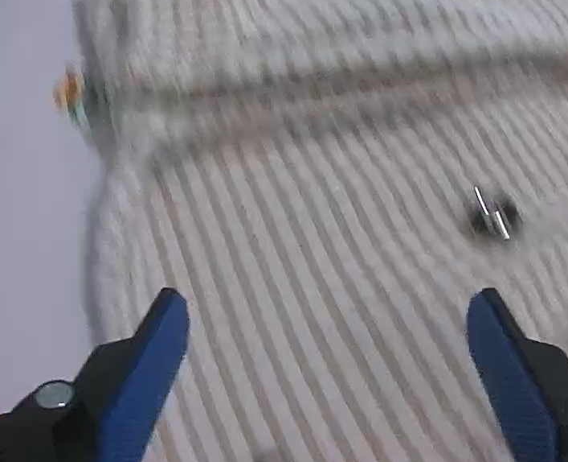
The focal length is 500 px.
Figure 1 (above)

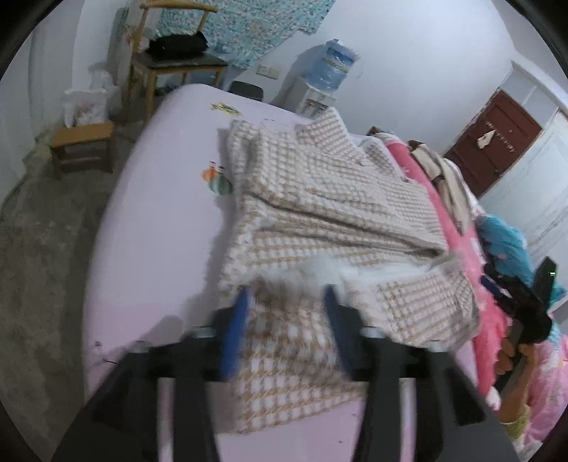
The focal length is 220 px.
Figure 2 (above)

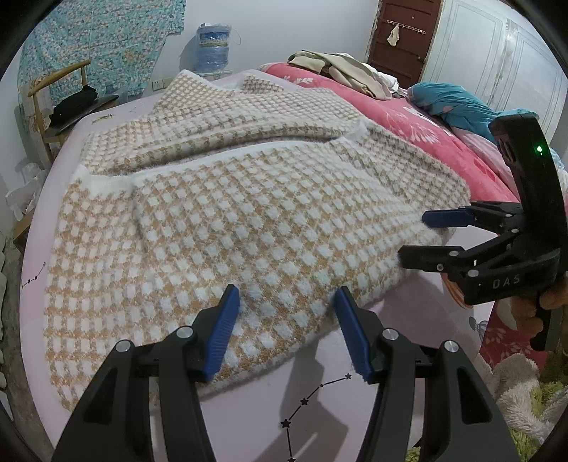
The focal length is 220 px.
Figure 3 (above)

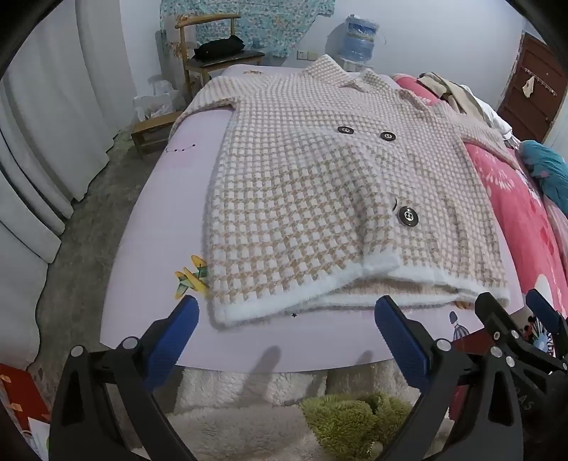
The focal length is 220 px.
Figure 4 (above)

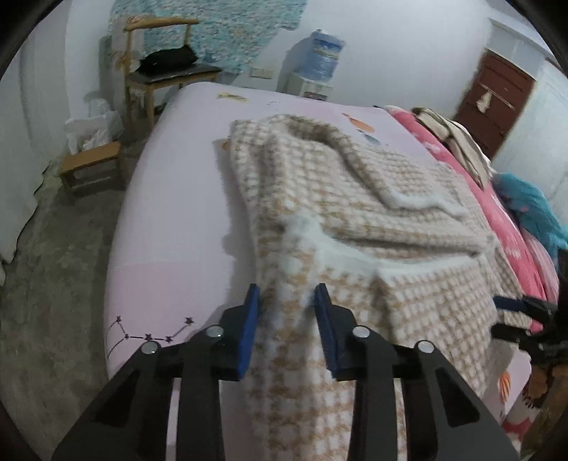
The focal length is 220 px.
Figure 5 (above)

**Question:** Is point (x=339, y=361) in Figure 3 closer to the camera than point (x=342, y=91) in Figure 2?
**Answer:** yes

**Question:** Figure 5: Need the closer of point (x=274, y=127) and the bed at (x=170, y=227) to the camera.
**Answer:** bed at (x=170, y=227)

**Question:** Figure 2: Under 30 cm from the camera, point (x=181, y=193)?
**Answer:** yes

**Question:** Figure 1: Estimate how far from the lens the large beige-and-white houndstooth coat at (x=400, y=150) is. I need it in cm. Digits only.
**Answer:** 25.0

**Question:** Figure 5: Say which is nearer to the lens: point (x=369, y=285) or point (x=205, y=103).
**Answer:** point (x=369, y=285)

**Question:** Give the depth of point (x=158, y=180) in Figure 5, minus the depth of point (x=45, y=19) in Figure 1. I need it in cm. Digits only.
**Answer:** -13.5

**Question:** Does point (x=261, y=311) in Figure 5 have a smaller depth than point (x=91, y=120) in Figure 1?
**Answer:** yes

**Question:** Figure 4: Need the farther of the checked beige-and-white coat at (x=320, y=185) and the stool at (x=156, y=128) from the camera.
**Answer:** stool

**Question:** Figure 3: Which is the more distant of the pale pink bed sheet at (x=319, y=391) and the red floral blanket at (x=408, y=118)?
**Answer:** red floral blanket

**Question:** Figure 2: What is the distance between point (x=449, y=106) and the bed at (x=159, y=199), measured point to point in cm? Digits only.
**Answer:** 269.3

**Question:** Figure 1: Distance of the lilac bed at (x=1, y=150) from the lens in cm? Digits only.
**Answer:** 25.2

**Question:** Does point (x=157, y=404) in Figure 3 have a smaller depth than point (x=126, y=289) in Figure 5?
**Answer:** yes

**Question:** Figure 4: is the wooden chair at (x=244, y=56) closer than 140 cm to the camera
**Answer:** yes

